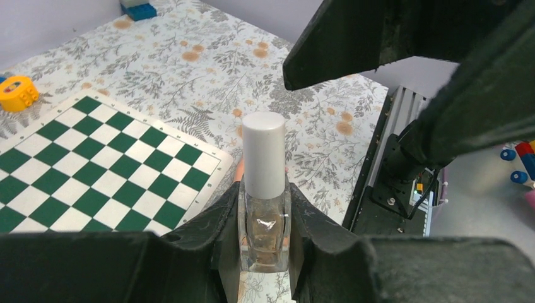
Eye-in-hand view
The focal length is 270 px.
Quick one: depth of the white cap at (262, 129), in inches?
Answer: 3.5 inches
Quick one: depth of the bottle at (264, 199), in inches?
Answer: 4.1 inches
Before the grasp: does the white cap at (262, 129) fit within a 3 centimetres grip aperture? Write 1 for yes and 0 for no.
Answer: 1
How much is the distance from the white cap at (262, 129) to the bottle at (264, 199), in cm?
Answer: 2.9 centimetres
